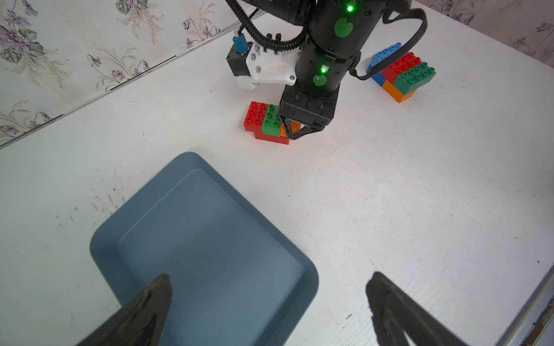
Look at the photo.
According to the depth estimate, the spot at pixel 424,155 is 13.5 in from the camera.
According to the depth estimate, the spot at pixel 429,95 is 15.6 in from the camera.
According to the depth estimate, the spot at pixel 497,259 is 11.0 in from the camera.
